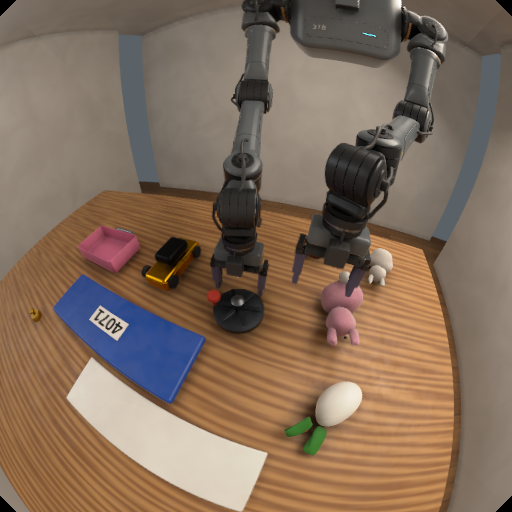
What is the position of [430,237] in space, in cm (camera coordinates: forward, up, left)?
(189.8, 21.9, -206.4)

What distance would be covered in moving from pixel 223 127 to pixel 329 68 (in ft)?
4.115

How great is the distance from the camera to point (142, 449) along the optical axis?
0.221 m

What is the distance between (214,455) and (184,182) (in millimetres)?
2873

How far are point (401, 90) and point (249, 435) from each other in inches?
92.73

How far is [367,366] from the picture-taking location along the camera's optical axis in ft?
1.175

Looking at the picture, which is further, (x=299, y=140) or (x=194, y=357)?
(x=299, y=140)

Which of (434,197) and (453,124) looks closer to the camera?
(453,124)

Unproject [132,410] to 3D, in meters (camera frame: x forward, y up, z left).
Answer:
(0.275, -0.291, 0.233)

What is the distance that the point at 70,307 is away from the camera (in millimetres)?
417

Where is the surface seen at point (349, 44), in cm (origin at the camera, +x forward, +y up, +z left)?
(31.2, 55.2, -24.4)

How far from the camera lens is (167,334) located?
39.8 centimetres

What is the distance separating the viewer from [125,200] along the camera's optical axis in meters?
0.904

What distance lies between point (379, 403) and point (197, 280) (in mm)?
516

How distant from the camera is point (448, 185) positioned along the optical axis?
1460mm

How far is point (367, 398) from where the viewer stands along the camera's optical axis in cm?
30.7

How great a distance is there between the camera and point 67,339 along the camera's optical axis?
1.193 feet

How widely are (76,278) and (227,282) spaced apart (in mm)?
520

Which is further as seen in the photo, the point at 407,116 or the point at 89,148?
the point at 89,148

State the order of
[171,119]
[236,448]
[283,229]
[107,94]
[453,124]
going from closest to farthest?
[236,448]
[283,229]
[453,124]
[107,94]
[171,119]

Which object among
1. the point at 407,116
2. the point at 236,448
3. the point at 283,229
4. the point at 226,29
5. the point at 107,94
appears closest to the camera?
the point at 236,448

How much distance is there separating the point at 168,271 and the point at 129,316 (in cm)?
15.1

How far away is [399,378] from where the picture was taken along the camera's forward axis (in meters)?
0.326
